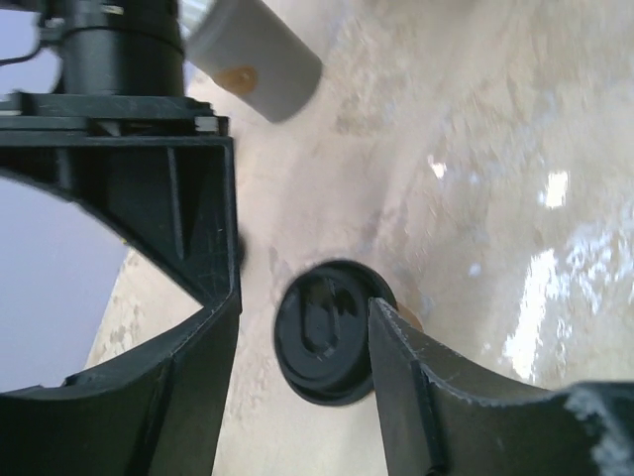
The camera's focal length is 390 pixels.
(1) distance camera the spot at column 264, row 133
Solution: Estimated at 52.1 centimeters.
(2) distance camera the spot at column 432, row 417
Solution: Estimated at 6.8 centimeters.
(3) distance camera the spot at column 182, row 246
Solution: Estimated at 16.5 centimeters.
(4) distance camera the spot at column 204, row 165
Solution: Estimated at 16.5 centimeters.
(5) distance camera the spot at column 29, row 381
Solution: Estimated at 58.6 centimeters.
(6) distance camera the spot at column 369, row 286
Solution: Estimated at 22.2 centimeters.
